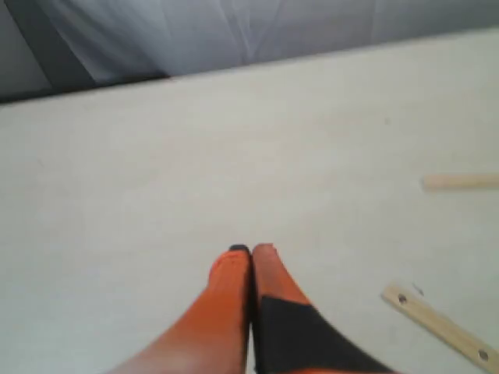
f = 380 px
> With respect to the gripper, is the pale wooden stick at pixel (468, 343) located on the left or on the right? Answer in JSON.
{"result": "right"}
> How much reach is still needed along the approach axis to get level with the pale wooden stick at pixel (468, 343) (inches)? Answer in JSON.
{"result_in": 6.5}
